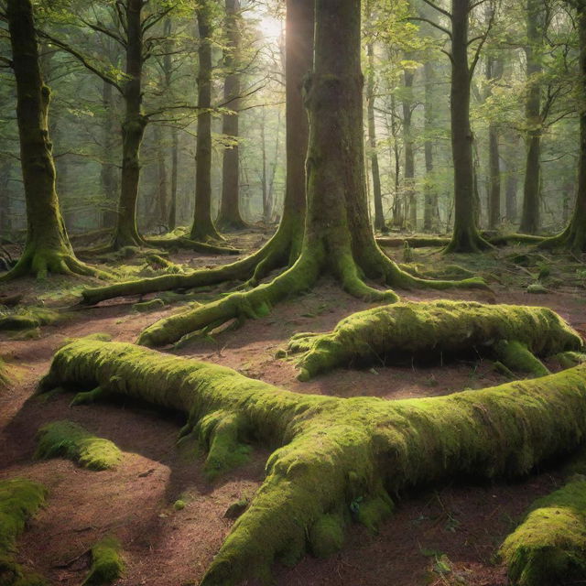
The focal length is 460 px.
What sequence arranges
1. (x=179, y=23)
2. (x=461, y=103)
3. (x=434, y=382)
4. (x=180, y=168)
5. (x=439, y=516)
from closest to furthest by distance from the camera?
(x=439, y=516) → (x=434, y=382) → (x=461, y=103) → (x=179, y=23) → (x=180, y=168)

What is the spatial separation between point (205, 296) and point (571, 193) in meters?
40.9

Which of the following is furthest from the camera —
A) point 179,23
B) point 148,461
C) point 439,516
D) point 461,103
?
point 179,23

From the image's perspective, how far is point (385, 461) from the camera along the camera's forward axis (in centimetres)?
303

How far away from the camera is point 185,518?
3.21 metres

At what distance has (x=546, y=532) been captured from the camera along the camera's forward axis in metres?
2.46

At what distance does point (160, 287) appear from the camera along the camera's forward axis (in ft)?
32.0

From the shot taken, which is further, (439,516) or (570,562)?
(439,516)

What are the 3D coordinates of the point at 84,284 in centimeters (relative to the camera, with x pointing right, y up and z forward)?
(-492, 21, 1091)

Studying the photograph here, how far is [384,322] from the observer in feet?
17.9

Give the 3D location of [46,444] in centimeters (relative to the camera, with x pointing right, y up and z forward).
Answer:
(-243, -149, 454)

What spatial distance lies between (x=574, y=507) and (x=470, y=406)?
35.3 inches

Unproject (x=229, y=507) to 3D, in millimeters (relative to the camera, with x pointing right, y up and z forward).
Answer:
(-438, -1476, 3174)

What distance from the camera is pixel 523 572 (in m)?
2.34

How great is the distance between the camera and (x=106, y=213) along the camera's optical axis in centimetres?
2823

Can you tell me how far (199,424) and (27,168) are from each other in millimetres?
9888

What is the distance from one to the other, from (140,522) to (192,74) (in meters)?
27.5

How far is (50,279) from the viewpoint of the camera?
10781 millimetres

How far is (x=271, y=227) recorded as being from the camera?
2398cm

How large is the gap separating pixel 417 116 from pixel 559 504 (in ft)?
156

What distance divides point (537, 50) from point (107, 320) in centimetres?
1448

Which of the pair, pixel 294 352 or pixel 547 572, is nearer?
pixel 547 572

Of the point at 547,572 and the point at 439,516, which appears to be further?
the point at 439,516
